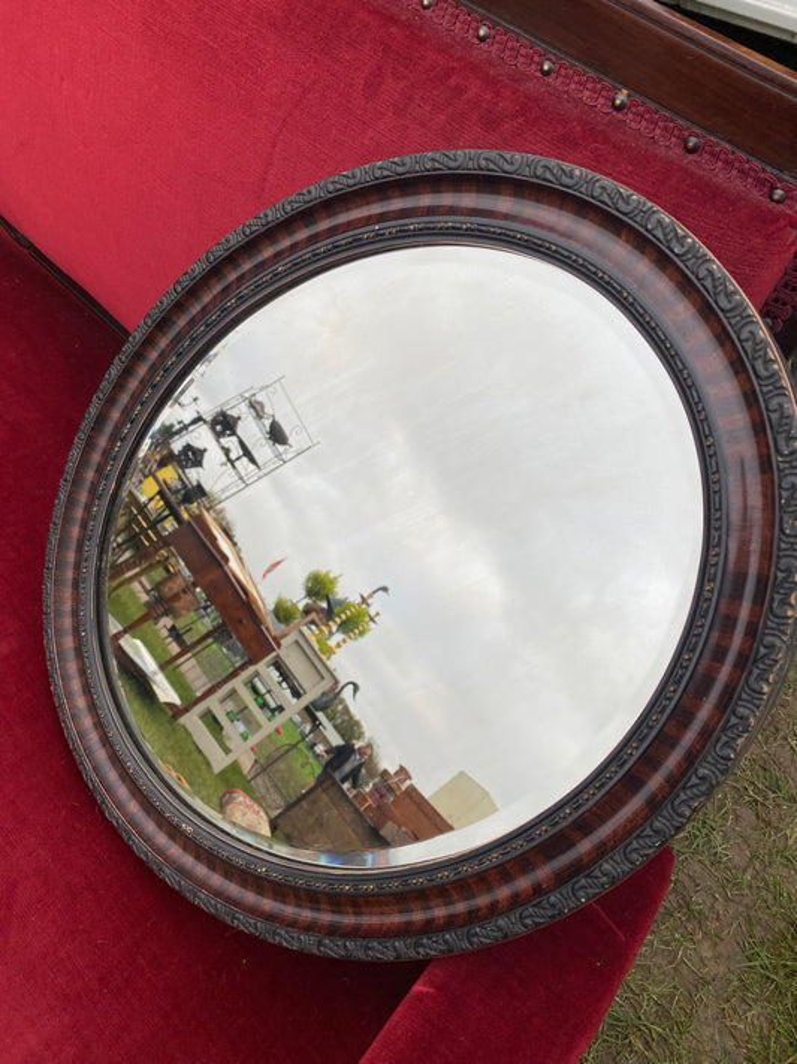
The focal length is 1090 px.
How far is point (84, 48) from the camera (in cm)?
114.3
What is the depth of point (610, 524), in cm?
79.0
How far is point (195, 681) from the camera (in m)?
0.976
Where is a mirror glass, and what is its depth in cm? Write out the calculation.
Location: (404, 555)
Endpoints: (207, 816), (601, 295)
Size in pixels = sqrt((601 - 207)^2 + (816 - 295)^2) = 653 px
Physical size ≈ 52.0 cm
Distance from the camera = focal length * physical size / size in pixels = 1090 * 52.0 / 653 = 86.8 cm
